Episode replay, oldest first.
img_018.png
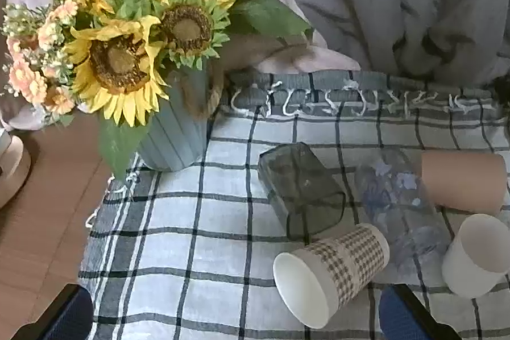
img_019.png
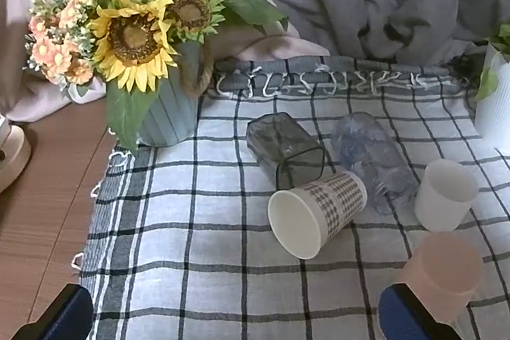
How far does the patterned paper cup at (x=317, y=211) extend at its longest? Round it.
Roughly 10 cm at its longest.
